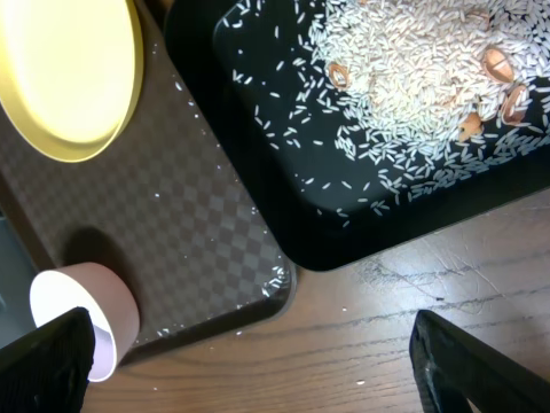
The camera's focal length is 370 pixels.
1. what is distance of the rice-strewn black tray at <274, 195> to the camera
I need it in mm.
252 millimetres
2. Give me the depth of the spot at pixel <473, 364>. I need it in mm.
70 millimetres
